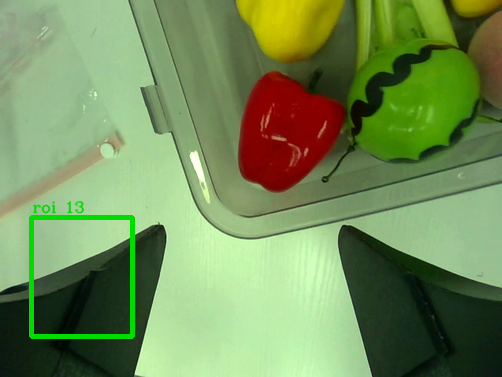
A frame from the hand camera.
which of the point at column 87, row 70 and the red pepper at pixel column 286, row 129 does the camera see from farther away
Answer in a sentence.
Comparing the red pepper at pixel column 286, row 129 and the point at column 87, row 70, the more distant object is the point at column 87, row 70.
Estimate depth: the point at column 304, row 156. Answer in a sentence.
The camera is separated from the point at column 304, row 156 by 22.4 centimeters.
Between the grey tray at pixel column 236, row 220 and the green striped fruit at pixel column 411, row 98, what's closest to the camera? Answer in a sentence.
For the grey tray at pixel column 236, row 220 versus the green striped fruit at pixel column 411, row 98, closer to the camera is the green striped fruit.
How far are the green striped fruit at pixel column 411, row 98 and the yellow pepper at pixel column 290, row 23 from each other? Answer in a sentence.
The Euclidean distance from the green striped fruit at pixel column 411, row 98 to the yellow pepper at pixel column 290, row 23 measures 9.6 centimeters.
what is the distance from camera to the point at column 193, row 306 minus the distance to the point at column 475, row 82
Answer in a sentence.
The depth of the point at column 193, row 306 exceeds that of the point at column 475, row 82 by 15.8 centimeters.
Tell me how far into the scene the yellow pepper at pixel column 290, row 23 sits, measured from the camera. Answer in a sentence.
In camera coordinates, the yellow pepper at pixel column 290, row 23 has a depth of 21.0 centimeters.
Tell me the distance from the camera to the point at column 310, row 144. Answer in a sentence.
The distance between the lens and the point at column 310, row 144 is 21.9 centimeters.
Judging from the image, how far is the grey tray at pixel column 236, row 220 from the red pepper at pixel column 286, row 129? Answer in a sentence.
The distance of the grey tray at pixel column 236, row 220 from the red pepper at pixel column 286, row 129 is about 7.4 centimeters.
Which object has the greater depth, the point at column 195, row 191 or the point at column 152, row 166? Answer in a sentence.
Measured from the camera, the farther of the point at column 195, row 191 and the point at column 152, row 166 is the point at column 152, row 166.
